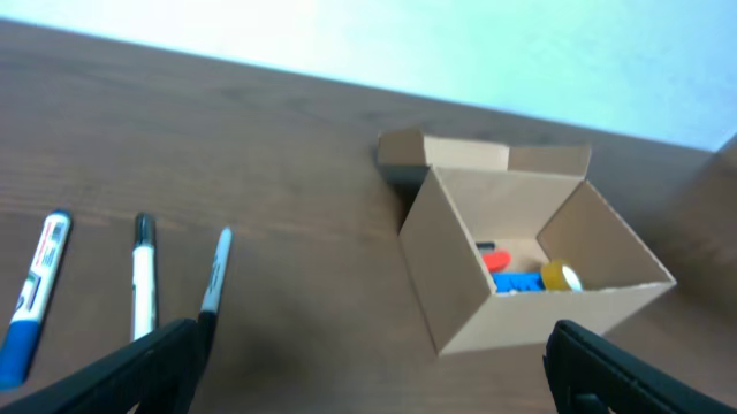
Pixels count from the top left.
approach-axis distance from the jaw tips to the white marker at x=144, y=248: 18 cm.
the blue-capped marker at x=21, y=337 lateral position vs fingertips: 22 cm to the left.
the white marker at x=144, y=248 lateral offset from the jaws: 18 cm to the left.
